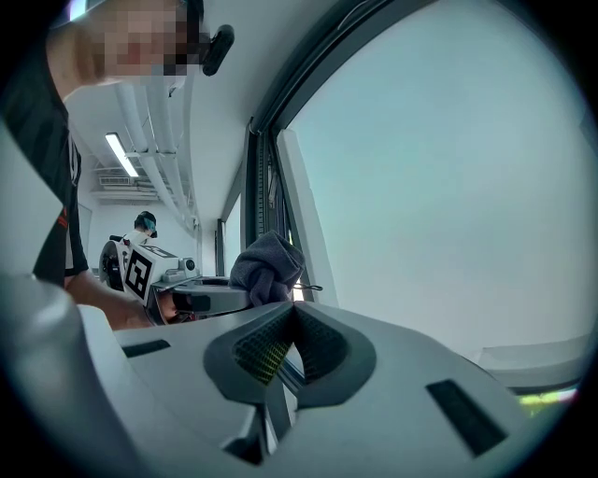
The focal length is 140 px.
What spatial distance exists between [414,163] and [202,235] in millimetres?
2525

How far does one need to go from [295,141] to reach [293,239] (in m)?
0.33

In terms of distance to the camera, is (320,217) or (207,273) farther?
(207,273)

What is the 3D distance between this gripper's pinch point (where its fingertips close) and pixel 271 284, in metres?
0.06

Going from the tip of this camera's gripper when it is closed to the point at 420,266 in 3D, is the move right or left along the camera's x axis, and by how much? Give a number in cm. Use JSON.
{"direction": "right", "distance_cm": 22.2}

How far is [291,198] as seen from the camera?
1.420 ft

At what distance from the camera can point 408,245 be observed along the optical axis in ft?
0.71

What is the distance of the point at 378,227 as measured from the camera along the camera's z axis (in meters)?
0.26

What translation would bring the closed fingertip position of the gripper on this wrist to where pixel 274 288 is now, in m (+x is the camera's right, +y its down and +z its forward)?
(-0.021, 0.008, 0.049)

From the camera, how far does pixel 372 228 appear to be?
0.27 meters

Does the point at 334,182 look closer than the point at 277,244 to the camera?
No

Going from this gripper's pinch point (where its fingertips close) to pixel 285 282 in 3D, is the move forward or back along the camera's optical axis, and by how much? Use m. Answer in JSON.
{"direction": "forward", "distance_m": 0.055}

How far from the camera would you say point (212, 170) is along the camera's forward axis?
72.9 cm

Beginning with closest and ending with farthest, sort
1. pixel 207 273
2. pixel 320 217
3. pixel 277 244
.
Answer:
pixel 277 244
pixel 320 217
pixel 207 273

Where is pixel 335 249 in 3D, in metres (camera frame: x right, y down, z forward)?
(0.098, 0.038, 0.361)

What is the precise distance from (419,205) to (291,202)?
33.3cm

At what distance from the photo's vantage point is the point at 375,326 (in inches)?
2.58

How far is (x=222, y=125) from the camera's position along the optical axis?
451mm

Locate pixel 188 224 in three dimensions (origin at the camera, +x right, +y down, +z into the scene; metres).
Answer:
(-1.983, -0.190, 2.157)

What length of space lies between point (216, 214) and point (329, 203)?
147.7cm

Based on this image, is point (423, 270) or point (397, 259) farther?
point (397, 259)

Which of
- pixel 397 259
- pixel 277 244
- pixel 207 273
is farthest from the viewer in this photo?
pixel 207 273

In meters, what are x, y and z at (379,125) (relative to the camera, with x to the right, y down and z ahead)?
(0.163, -0.220, 0.217)

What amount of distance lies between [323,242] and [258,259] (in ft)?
0.87

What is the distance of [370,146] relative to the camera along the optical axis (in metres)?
0.24

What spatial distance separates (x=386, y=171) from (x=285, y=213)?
301 millimetres

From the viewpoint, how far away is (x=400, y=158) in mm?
205
